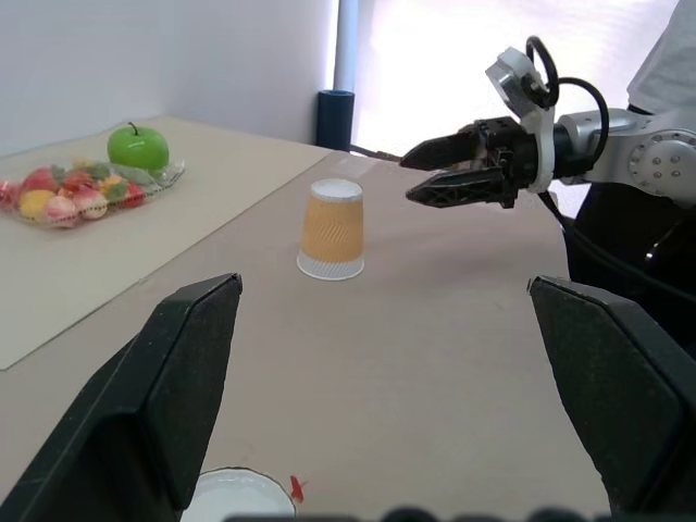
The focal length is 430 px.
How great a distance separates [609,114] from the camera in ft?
1.208

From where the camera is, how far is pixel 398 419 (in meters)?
0.289

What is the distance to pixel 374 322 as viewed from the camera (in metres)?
0.376

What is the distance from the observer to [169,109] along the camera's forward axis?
0.886 metres

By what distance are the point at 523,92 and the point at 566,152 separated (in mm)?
68

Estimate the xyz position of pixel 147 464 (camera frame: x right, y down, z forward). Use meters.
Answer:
(-0.030, 0.030, 0.063)

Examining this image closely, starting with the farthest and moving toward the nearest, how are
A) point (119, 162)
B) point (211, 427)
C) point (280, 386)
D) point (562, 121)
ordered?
1. point (119, 162)
2. point (562, 121)
3. point (280, 386)
4. point (211, 427)

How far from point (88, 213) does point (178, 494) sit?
488 mm

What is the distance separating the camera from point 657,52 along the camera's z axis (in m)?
0.686

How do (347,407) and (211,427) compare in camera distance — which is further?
(347,407)

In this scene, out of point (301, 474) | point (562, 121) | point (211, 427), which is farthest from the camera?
point (562, 121)

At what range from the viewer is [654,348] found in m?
0.066

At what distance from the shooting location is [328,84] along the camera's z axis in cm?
150.0

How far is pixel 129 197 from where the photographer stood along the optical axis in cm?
50.1

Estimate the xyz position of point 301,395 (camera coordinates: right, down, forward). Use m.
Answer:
(-0.032, 0.094, 0.300)

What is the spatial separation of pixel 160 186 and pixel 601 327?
21.94 inches

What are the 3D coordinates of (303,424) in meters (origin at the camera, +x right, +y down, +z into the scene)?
(-0.028, 0.106, 0.279)

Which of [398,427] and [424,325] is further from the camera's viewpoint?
[424,325]

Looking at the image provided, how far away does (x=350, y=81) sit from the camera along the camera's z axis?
4.866ft

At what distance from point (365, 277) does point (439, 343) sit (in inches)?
4.38

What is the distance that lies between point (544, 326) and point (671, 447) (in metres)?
0.037

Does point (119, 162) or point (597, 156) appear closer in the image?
point (597, 156)
